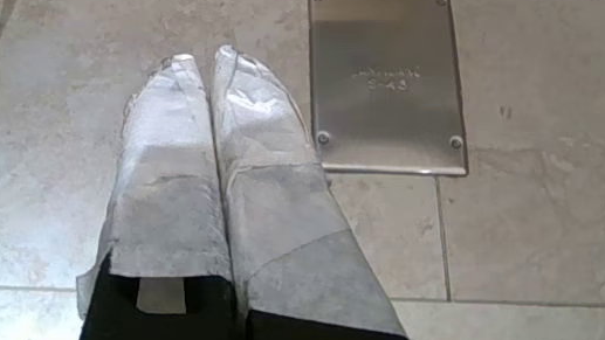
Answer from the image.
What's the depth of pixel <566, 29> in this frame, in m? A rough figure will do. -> 0.87 m from the camera.
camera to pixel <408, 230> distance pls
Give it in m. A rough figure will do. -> It's roughly 0.78 m from the lens.
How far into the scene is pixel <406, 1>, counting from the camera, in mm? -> Roughly 848 mm from the viewpoint.
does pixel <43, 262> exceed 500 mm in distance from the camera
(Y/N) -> Y
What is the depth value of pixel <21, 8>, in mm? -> 778 mm or so.
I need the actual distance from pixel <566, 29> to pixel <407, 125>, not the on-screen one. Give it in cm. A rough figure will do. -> Best guess: 21 cm.
